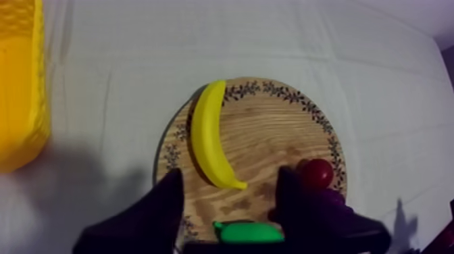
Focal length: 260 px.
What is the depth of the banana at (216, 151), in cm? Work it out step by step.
Physical span ≈ 13.6 cm
Edge pixels: (203, 90), (224, 187)
Apparent span = √((224 - 203)² + (187 - 90)²) = 99 px
Distance = focal length · physical span / apparent span = 260 · 13.6 / 99 = 35.7 cm
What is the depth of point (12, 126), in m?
0.276
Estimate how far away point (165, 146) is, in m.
0.341
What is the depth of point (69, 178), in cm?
29.7
